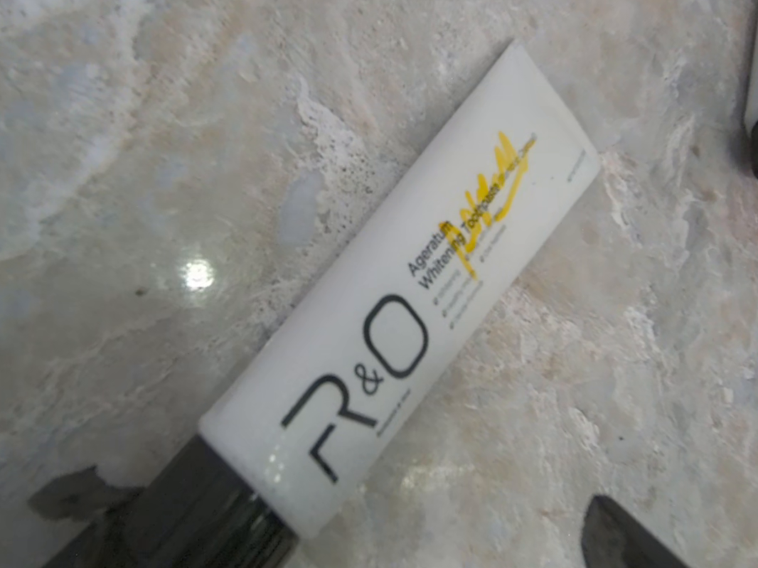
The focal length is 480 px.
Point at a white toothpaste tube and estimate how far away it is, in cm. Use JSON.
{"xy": [289, 442], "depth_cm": 10.5}
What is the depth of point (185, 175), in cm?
11.0
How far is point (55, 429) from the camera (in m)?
0.094
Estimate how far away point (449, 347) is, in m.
0.129
